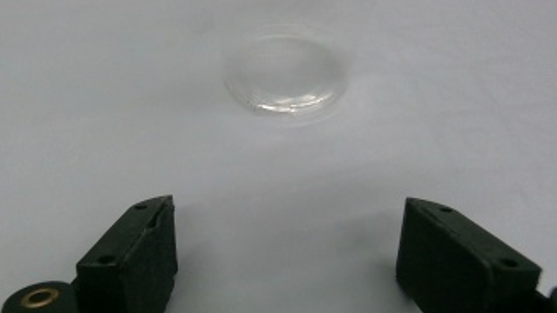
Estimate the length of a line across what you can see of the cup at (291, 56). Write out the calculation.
Physical size ≈ 5.6 cm
Edge pixels: (222, 56), (352, 56)
Size in the image = 352 - 222 = 130 px
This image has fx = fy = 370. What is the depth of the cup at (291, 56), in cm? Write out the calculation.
Distance = focal length * physical size / size in the image = 370 * 5.6 / 130 = 15.9 cm
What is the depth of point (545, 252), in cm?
11.9
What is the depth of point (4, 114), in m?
0.148
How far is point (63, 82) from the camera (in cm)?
15.7
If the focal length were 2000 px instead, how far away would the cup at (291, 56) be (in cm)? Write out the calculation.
Distance = focal length * physical size / size in the image = 2000 * 5.6 / 130 = 86.2 cm
